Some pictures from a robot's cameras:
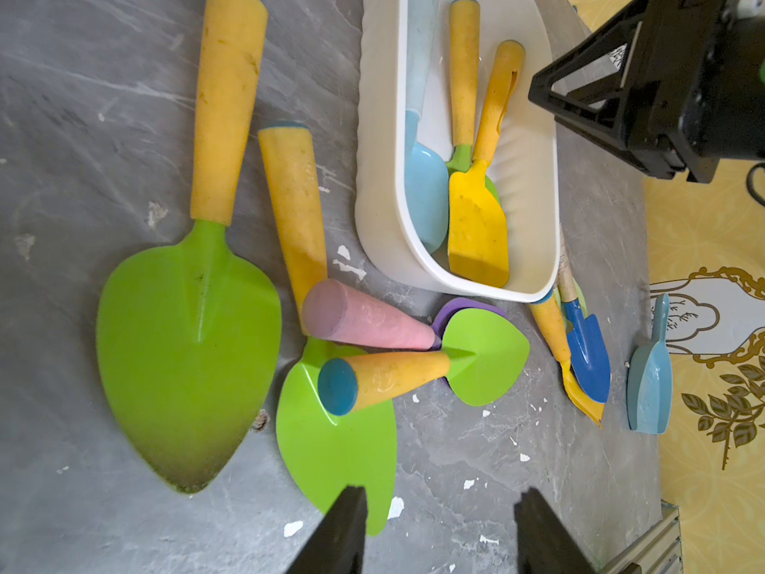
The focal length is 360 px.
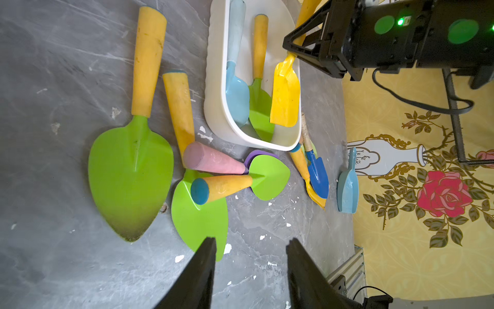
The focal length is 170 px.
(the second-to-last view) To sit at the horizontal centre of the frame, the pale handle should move right.
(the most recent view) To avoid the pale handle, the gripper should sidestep right.
